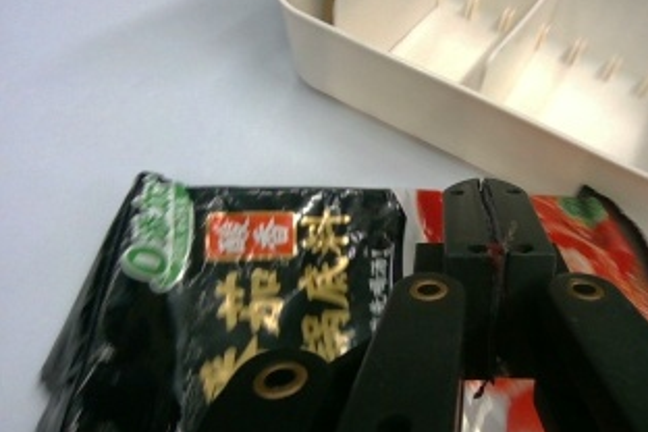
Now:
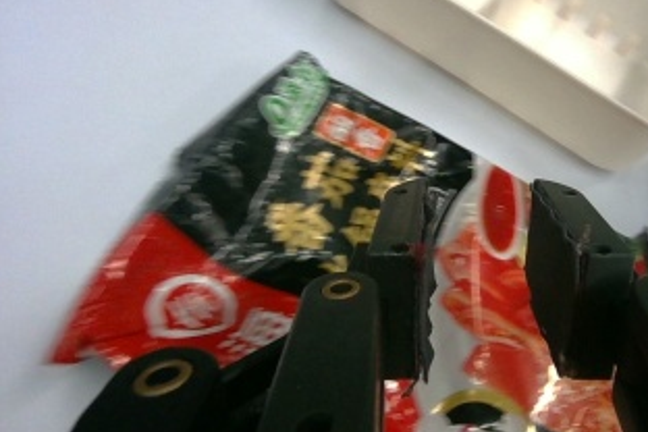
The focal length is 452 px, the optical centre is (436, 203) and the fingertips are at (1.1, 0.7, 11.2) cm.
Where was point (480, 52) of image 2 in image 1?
[471, 126]
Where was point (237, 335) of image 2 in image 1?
out of view
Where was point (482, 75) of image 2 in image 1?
[479, 150]
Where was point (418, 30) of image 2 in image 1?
[397, 108]
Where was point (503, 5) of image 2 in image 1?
[492, 69]
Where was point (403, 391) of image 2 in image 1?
out of view
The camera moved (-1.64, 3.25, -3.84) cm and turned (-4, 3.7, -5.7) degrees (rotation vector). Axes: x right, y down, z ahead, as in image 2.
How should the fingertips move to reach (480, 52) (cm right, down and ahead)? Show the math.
Same point in image 1: (471, 126)
Lens distortion: small
Corrected for the turn = (471, 126) rotated by (4, -3.7, 5.7) degrees = (451, 96)
Shift in y = 96 - 52 = 44 px
Pixels from centre = 96 - 203 = -107 px
Depth = (focal length * move down - pixels from centre * move ahead) / shift = (452 * 3.25 - (-107) * (-3.84)) / 44 = (1469 - 410.88) / 44 = 1058.12 / 44 = 24.0 cm
Right of the camera = (x - centre x) * depth / focal length = (480 - 436) * 24.0 / 452 = 2.3 cm
Down from the camera = (y - centre y) * depth / focal length = (52 - 203) * 24.0 / 452 = -8.0 cm
Offset = (right, down, depth) - fingertips = (2.3, -8.0, 24.0) - (1.1, 0.7, 11.2) = (1.2, -8.7, 12.8) cm
Between the fingers? no
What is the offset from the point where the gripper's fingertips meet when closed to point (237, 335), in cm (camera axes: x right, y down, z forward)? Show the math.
Same point in image 1: out of view, so can't triangulate
Depth by eye ≈ 14.6 cm
Right of the camera = (x - centre x) * depth / focal length = (237 - 436) * 14.6 / 452 = -6.4 cm
Down from the camera = (y - centre y) * depth / focal length = (335 - 203) * 14.6 / 452 = 4.3 cm
Offset = (right, down, depth) - fingertips = (-6.4, 4.3, 14.6) - (1.1, 0.7, 11.2) = (-7.5, 3.6, 3.4) cm
Between the fingers? no
